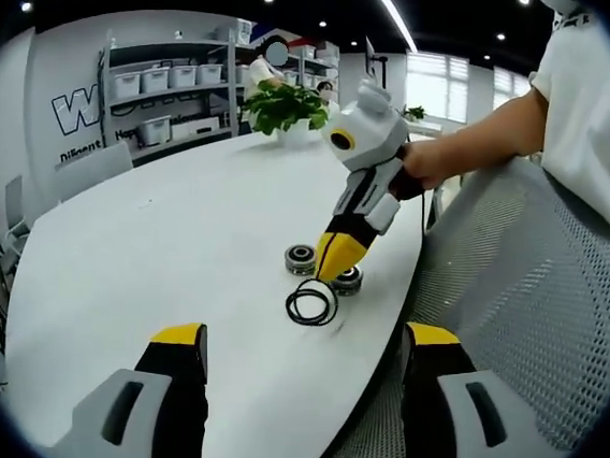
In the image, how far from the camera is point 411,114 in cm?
379.0

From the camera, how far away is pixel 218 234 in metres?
0.353

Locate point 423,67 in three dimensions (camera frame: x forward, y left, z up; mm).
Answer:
(3939, -2878, 3958)

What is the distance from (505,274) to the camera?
0.132m

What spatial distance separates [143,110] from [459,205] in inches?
116.91

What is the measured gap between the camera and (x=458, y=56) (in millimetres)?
3280

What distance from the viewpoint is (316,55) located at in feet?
11.609

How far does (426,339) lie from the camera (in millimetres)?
80

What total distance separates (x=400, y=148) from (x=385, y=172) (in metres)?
0.039

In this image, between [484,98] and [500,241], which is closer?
[500,241]

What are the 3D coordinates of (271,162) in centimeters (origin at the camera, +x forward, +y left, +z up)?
(72.2, 11.3, 21.7)

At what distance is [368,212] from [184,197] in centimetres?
46.8

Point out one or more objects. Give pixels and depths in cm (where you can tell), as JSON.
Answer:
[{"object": "potted plant", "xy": [286, 106], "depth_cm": 81.6}, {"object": "wheels", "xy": [301, 259], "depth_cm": 27.4}, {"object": "rings", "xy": [311, 305]}]

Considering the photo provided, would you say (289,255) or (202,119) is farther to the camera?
(202,119)

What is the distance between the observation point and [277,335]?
7.89 inches

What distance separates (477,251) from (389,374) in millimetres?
162

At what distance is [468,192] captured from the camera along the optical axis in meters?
0.284
